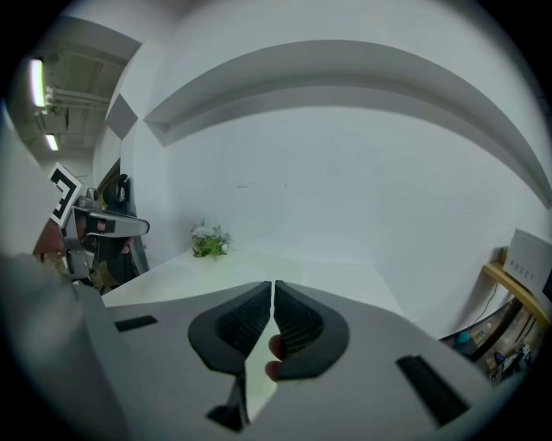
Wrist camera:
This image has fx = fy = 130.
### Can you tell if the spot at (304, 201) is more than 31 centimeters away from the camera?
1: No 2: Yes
2

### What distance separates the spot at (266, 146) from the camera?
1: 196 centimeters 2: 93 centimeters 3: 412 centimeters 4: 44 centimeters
4

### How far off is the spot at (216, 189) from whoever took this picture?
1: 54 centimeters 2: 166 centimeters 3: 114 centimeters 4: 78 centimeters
1

